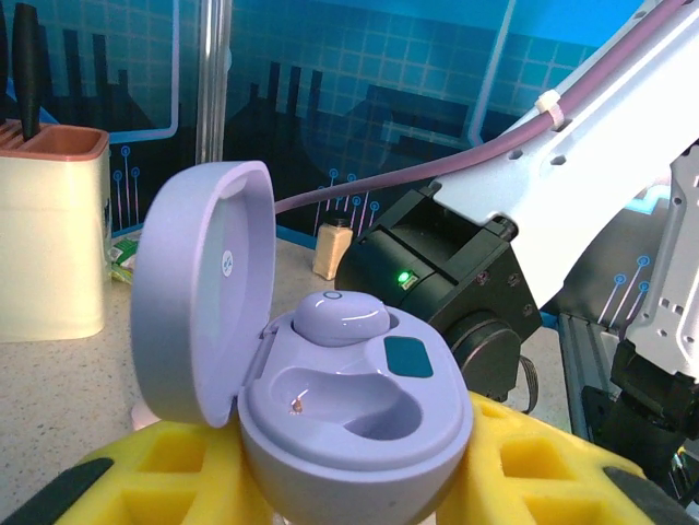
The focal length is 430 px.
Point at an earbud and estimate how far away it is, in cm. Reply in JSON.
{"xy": [333, 317], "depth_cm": 8.3}
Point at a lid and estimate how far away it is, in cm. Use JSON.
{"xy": [216, 294], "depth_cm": 7.6}
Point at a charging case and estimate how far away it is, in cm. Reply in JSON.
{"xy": [343, 398], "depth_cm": 7.3}
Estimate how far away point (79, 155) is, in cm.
38.1
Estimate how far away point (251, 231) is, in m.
0.093
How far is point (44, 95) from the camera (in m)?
0.563
